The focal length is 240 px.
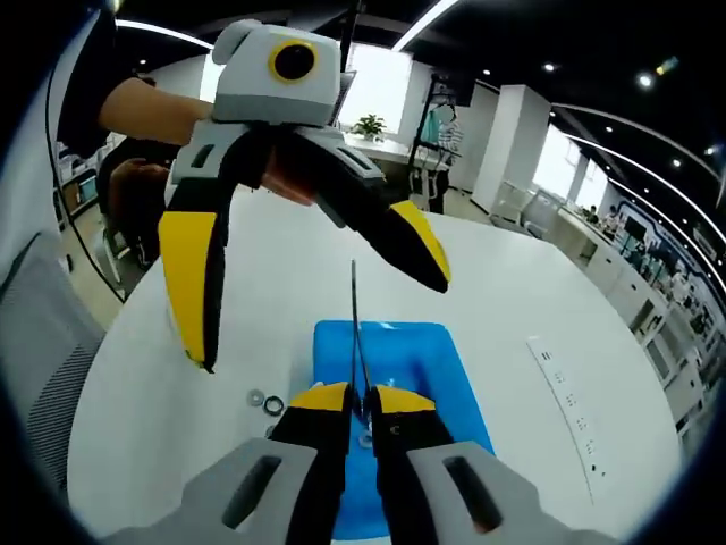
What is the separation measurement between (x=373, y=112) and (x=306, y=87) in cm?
426.9

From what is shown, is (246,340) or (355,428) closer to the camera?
(355,428)

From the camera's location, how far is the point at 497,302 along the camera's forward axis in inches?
13.85

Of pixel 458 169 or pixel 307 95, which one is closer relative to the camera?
pixel 307 95

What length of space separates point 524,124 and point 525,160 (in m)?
0.645

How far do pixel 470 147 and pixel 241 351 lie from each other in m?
4.797

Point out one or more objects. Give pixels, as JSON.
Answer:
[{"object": "tweezers", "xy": [353, 329]}]

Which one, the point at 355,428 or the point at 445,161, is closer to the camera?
the point at 355,428

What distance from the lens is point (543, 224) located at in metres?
1.823

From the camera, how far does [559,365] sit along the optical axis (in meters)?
0.254

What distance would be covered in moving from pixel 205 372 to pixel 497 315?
38.5cm

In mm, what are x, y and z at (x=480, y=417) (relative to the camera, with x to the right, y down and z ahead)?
(86, 104, 140)

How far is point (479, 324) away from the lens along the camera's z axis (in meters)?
0.304

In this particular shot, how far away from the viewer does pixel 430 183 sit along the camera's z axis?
2.079 meters

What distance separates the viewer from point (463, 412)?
15.8 cm

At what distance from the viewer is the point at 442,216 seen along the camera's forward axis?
2.102ft

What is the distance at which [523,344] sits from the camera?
11.09 inches

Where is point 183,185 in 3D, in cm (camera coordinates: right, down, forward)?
(-7.0, -3.5, 6.8)
